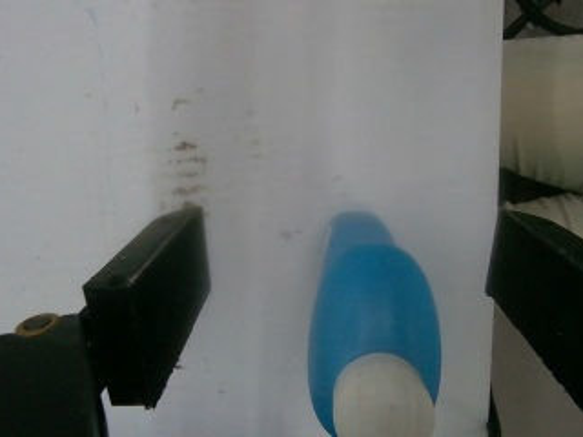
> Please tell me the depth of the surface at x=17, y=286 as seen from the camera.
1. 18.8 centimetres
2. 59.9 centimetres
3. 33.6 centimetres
3
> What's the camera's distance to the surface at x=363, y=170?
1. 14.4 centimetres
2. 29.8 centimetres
2
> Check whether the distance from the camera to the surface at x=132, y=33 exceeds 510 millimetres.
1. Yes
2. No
2
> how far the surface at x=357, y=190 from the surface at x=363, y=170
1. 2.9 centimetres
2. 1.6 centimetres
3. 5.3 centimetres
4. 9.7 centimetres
2
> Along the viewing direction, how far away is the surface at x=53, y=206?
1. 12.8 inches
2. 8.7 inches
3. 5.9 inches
1
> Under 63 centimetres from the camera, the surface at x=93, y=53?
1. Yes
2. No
1
